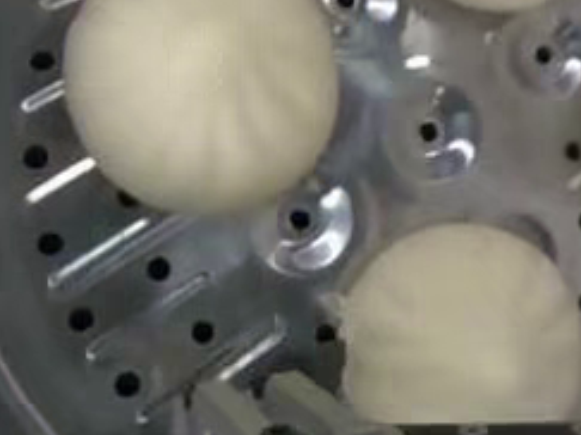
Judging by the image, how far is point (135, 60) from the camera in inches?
8.16

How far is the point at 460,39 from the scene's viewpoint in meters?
0.254

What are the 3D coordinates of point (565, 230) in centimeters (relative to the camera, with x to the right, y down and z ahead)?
(9.1, 0.5, 25.3)

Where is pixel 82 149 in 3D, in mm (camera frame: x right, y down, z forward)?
(-58, -20, 246)

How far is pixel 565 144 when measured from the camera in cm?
25.4

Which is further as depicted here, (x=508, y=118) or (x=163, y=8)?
(x=508, y=118)

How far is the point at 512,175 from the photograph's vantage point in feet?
0.829

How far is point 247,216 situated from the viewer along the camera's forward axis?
9.76 inches

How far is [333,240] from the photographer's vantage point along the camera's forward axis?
0.250 meters

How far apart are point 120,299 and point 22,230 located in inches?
1.28

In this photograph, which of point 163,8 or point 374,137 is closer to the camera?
point 163,8

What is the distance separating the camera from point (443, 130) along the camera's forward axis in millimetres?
252

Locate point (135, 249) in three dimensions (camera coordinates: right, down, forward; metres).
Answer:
(-0.043, 0.009, 0.245)

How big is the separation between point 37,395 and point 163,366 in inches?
1.27

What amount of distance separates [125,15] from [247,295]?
87mm

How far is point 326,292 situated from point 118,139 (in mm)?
76

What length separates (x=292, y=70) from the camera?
21.3cm

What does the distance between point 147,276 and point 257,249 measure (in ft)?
0.103

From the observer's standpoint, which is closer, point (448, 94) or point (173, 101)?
point (173, 101)

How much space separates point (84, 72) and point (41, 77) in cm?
3.7

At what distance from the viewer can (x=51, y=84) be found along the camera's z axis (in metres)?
0.246
